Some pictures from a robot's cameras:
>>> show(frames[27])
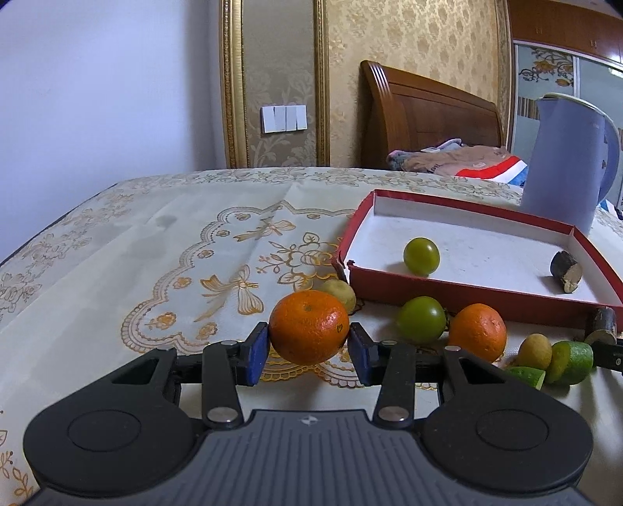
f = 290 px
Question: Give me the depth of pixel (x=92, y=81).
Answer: roughly 509 millimeters

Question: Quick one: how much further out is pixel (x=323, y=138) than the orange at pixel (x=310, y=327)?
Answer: roughly 892 millimeters

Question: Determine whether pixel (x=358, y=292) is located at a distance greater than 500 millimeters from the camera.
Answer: no

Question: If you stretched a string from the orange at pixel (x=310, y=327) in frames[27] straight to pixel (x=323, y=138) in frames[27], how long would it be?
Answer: roughly 1014 millimeters

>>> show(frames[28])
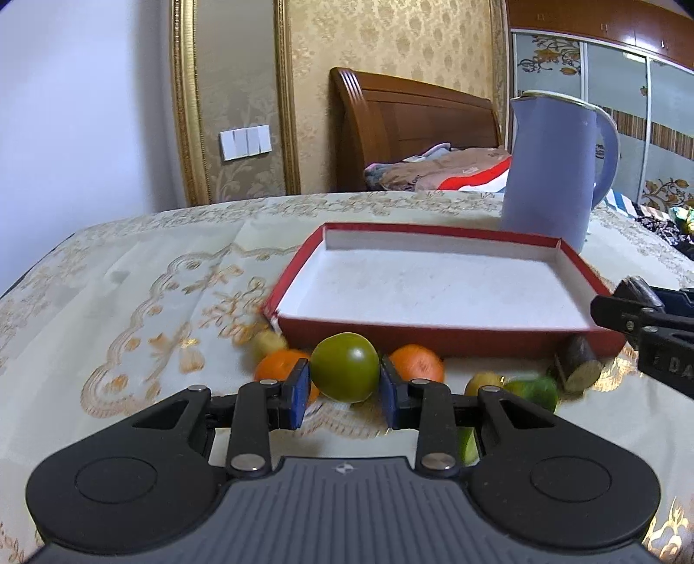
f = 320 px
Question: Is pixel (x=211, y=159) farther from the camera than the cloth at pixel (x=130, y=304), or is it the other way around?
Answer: pixel (x=211, y=159)

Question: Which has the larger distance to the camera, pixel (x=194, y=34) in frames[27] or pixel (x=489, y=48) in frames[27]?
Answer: pixel (x=489, y=48) in frames[27]

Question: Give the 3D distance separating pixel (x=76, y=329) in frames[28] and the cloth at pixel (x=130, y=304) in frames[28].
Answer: roughly 77 millimeters

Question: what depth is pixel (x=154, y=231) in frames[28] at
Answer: roughly 512 millimeters

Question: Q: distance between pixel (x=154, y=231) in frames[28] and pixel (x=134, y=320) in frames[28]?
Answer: roughly 290 millimeters

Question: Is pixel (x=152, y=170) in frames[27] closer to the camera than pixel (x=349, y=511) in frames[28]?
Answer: no

